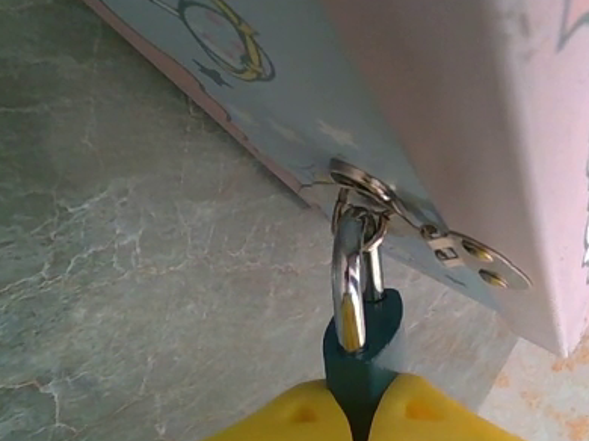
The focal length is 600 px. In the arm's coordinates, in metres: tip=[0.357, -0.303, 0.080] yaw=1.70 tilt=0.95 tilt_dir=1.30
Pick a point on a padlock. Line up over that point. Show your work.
Padlock: at (355, 354)
Spot straight below the gripper: (112, 232)
Gap right in the picture ≈ 0.000 m
Gap up in the picture ≈ 0.016 m, ignoring height (the point only appears below the landing spot because of the viewpoint)
Picture right, in the arm's axes = (cos(yaw), sin(yaw)) = (cos(1.70), sin(1.70)) = (-0.129, 0.992)
Picture up, in the arm's axes = (-sin(yaw), cos(yaw)) = (-0.992, -0.129)
Move = gap right × picture right + gap up × picture up = 0.000 × (-0.129, 0.992) + 0.016 × (-0.992, -0.129) = (-0.016, -0.002) m
Target = tip + move = (0.357, -0.303) + (-0.016, -0.002) = (0.341, -0.305) m
Distance to move = √((-0.016)² + (-0.002)²) = 0.016 m
Lined up before the move (within 0.02 m)? 0.016 < 0.02, so yes
